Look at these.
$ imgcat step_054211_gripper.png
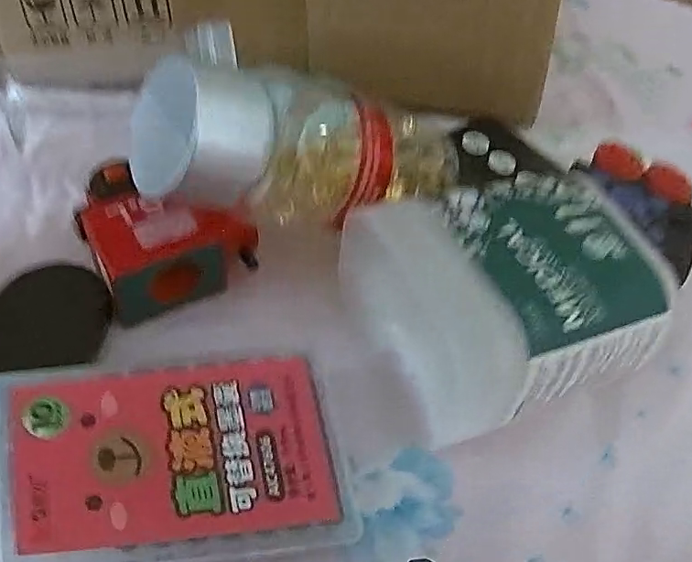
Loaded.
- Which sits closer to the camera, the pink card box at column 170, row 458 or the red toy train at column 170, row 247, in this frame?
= pink card box
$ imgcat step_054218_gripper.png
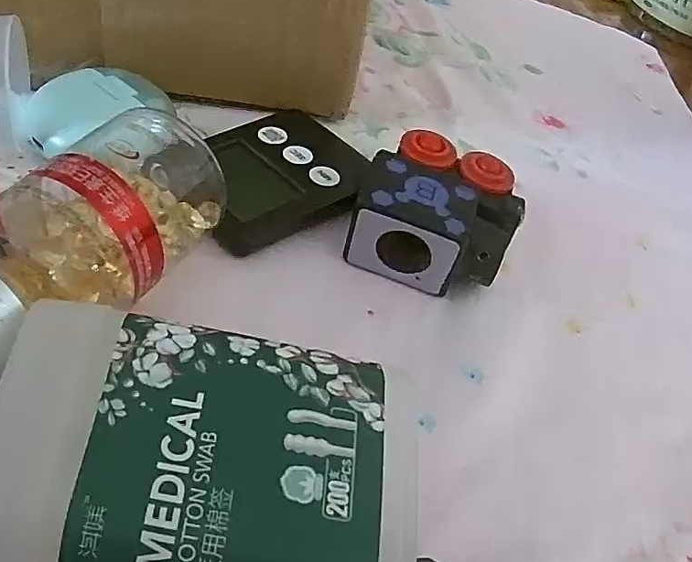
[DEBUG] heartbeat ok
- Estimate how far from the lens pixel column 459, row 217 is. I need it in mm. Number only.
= 204
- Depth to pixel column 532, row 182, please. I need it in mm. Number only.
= 277
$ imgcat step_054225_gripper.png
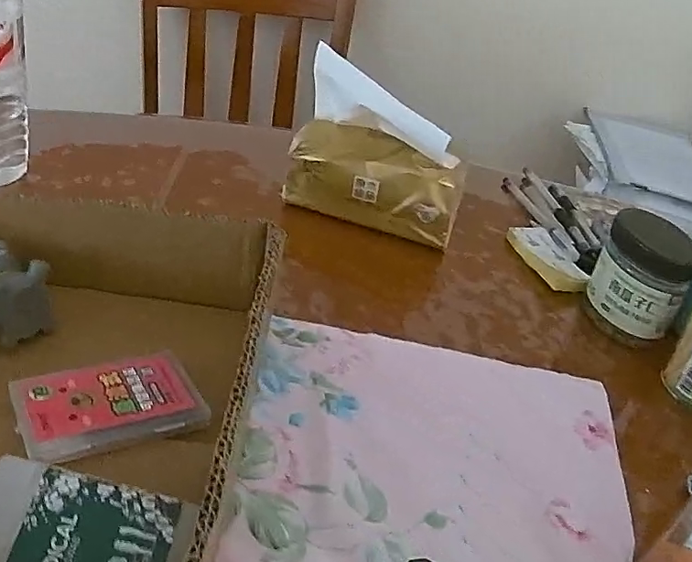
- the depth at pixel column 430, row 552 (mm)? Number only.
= 298
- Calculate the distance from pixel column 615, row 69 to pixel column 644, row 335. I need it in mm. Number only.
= 966
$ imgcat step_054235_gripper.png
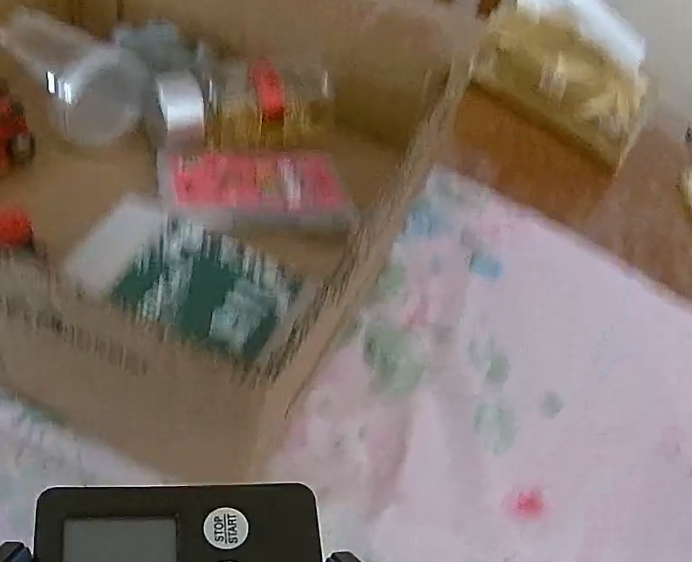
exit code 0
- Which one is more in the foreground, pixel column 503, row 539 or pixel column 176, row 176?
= pixel column 503, row 539
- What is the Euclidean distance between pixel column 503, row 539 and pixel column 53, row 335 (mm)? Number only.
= 180
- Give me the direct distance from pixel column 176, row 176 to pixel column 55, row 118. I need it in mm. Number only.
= 72
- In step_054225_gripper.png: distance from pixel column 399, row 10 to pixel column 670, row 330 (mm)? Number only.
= 900
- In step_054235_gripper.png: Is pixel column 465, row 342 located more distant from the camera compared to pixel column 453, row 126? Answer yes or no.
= no
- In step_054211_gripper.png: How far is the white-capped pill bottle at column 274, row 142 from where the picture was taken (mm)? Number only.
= 168
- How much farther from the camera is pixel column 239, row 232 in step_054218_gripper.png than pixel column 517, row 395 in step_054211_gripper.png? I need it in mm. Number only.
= 45
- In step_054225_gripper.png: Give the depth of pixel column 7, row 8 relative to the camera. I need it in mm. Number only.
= 439
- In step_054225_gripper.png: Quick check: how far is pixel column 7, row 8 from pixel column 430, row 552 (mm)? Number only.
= 462
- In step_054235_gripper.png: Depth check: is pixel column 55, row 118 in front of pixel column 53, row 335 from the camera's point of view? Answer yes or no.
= no
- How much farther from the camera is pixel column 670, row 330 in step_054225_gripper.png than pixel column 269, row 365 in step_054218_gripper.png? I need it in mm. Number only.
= 352
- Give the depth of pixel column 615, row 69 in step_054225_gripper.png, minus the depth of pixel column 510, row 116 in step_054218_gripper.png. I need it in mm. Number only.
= 930
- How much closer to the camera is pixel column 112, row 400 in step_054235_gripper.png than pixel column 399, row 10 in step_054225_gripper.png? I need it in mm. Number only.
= 993
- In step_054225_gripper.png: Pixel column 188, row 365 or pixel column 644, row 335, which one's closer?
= pixel column 188, row 365
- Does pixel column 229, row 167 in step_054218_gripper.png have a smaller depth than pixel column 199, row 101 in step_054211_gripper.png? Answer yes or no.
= no
